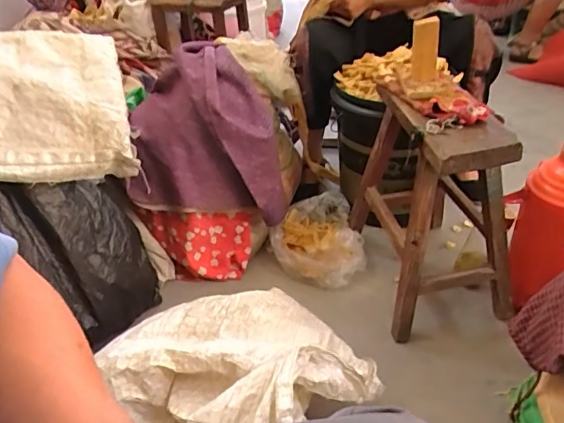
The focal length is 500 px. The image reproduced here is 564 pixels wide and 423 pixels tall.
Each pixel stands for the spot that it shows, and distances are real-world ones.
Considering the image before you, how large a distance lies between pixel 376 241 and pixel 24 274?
110.7 centimetres

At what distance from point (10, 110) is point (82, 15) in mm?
1425

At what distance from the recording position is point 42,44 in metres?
0.960

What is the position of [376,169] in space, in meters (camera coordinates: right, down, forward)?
(0.240, -0.106, 1.279)

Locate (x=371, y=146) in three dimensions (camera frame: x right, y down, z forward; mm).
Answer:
(220, -159, 1233)

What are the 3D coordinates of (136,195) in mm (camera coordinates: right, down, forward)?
(-353, -38, 1211)

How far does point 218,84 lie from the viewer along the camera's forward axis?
116.0 cm

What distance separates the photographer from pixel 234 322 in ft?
2.599

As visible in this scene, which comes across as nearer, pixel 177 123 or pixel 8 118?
pixel 8 118

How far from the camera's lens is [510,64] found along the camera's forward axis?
2.520 meters

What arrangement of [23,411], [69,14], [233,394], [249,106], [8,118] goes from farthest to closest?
[69,14] → [249,106] → [8,118] → [233,394] → [23,411]

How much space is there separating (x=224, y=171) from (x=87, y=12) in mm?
1322

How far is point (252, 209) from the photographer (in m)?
1.257

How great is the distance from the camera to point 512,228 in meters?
1.092

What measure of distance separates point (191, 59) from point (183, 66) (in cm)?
3.0

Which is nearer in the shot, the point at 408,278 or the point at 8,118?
the point at 8,118

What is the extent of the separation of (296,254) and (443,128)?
48.9cm

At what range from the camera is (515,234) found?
110.3cm

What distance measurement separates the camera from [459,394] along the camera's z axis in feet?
3.113

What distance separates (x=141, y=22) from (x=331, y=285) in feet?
4.612

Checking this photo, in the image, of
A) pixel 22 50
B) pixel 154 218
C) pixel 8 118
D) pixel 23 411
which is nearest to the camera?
pixel 23 411

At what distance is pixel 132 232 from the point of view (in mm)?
1089
